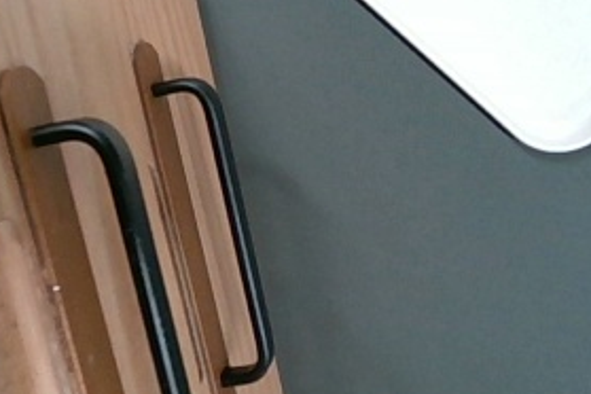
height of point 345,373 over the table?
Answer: It's 0 millimetres up.
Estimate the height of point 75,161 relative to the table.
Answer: Its height is 251 millimetres.
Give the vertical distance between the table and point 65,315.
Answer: It's 286 millimetres up.
